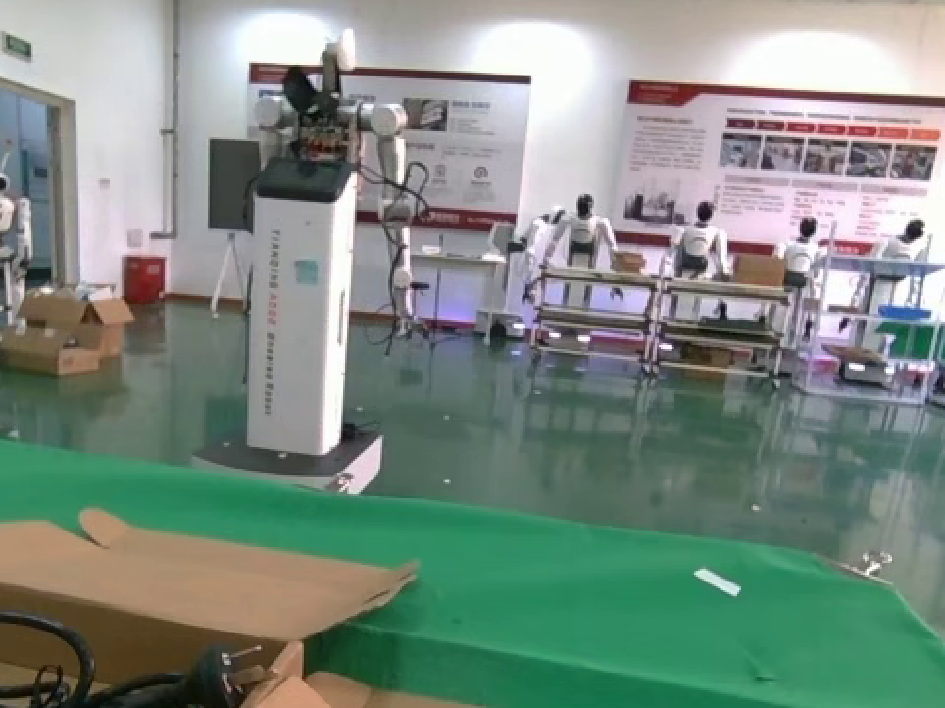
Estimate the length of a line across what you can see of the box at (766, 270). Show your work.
Real span ≈ 33.8 cm
Opposite edges: (736, 268), (783, 272)
Span in the image = √((783 − 736)² + (272 − 268)²) = 47 px
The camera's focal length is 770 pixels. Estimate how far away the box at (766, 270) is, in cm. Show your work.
Distance from the camera = focal length × real span ÷ span in the image = 770 × 33.8 ÷ 47 = 553.7 cm
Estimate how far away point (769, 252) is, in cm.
613.7
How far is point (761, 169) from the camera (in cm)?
609.8
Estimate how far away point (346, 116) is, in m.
2.50
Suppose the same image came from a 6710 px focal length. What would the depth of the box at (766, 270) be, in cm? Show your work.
Distance from the camera = focal length × real span ÷ span in the image = 6710 × 33.8 ÷ 47 = 4825.5 cm
